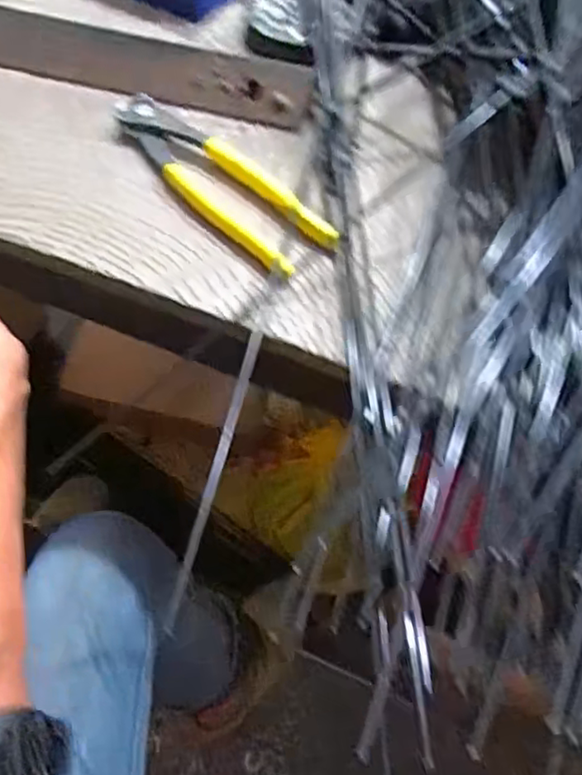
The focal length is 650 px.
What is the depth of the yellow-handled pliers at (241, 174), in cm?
38.3
